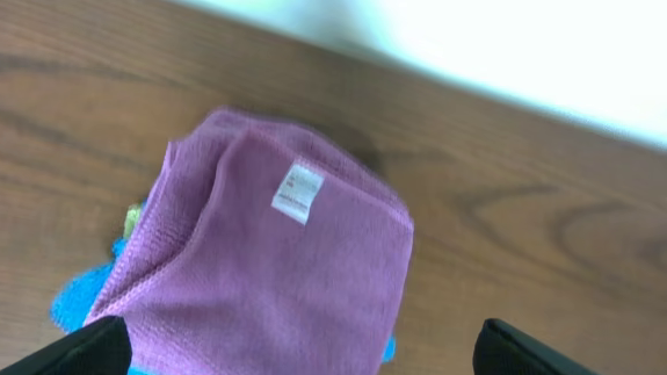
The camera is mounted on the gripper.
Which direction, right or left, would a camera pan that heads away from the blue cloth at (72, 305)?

Right.

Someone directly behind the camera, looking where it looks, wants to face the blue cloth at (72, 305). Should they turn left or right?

Left.

